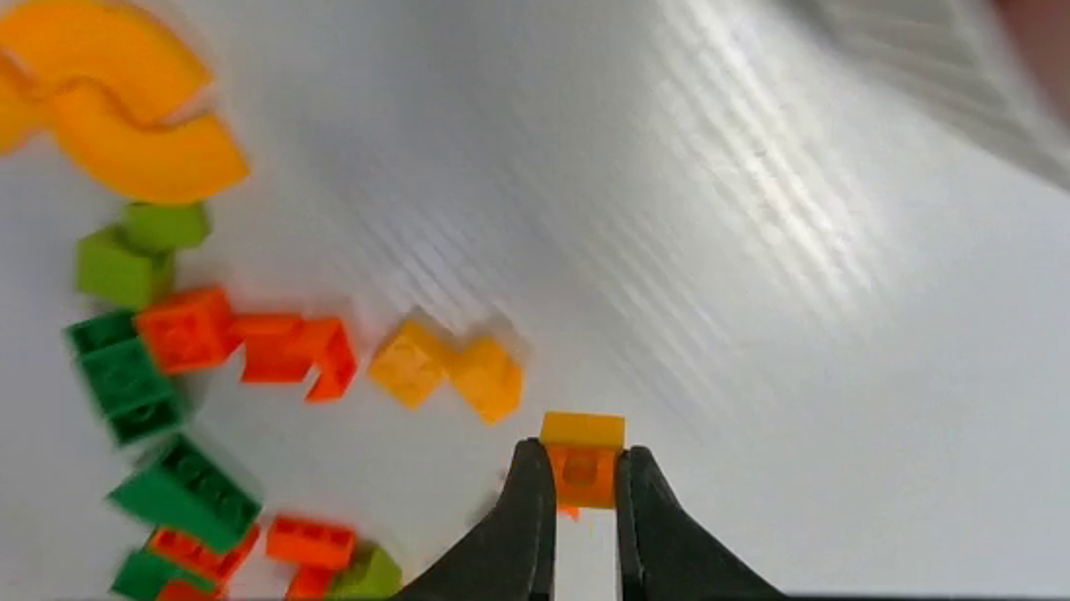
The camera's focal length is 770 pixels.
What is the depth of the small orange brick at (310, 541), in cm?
21.9
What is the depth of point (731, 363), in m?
0.204
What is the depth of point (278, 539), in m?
0.219
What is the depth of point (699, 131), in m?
0.176
